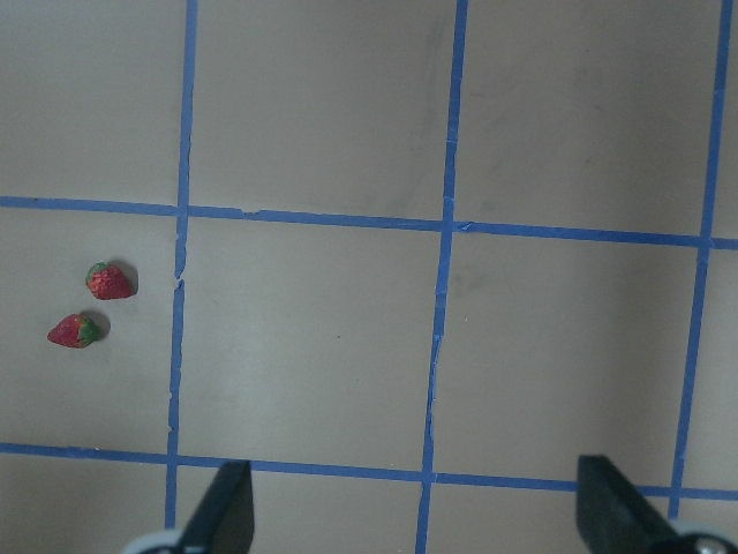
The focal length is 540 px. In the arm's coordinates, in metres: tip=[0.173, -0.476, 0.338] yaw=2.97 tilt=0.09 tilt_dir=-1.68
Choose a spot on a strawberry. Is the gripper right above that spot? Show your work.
Strawberry: pixel (75, 331)
Spot straight below the gripper: (390, 337)
Offset right in the picture ≈ -0.280 m
Offset up in the picture ≈ 0.015 m
Picture right, in the arm's axes = (cos(yaw), sin(yaw)) = (cos(2.97), sin(2.97)) = (-0.985, 0.171)
Picture up, in the arm's axes = (-sin(yaw), cos(yaw)) = (-0.171, -0.985)
Move = offset right × picture right + offset up × picture up = -0.280 × (-0.985, 0.171) + 0.015 × (-0.171, -0.985) = (0.273, -0.063) m
Goal = tip + move = (0.173, -0.476) + (0.273, -0.063) = (0.446, -0.539) m
Distance to move = √(0.273² + (-0.063)²) = 0.280 m
Lined up (within 0.02 m)? 0.280 ≥ 0.02, so no
